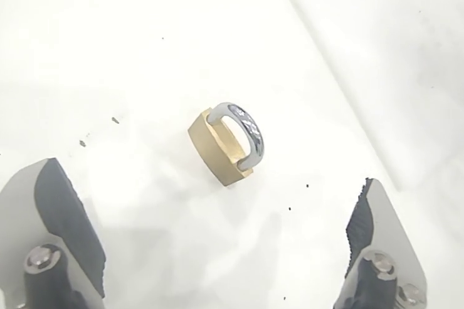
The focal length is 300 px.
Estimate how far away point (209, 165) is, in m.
0.190
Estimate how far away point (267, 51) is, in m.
0.229
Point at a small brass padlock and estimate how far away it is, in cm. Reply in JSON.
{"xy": [227, 144], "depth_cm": 16.8}
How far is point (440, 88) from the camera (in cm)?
29.9
